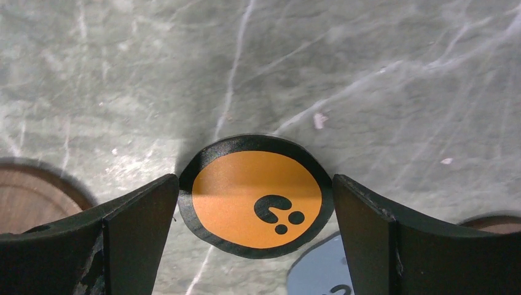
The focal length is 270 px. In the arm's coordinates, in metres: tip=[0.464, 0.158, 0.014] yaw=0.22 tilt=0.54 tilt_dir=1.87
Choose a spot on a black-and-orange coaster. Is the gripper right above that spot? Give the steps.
Black-and-orange coaster: pixel (254, 184)
Spot straight below the gripper: (255, 178)
Offset right in the picture ≈ -0.001 m
Offset up in the picture ≈ -0.003 m
Picture right, in the arm's axes = (cos(yaw), sin(yaw)) = (cos(0.22), sin(0.22)) = (0.976, 0.218)
Picture up, in the arm's axes = (-sin(yaw), cos(yaw)) = (-0.218, 0.976)
Move = offset right · picture right + offset up · picture up = -0.001 · (0.976, 0.218) + (-0.003) · (-0.218, 0.976) = (0.000, -0.003) m
Goal = tip + move = (0.464, 0.158) + (0.000, -0.003) = (0.464, 0.155) m
Distance to move = √(0.000² + (-0.003)²) = 0.003 m
Lined up (within 0.02 m)? 0.003 < 0.02, so yes
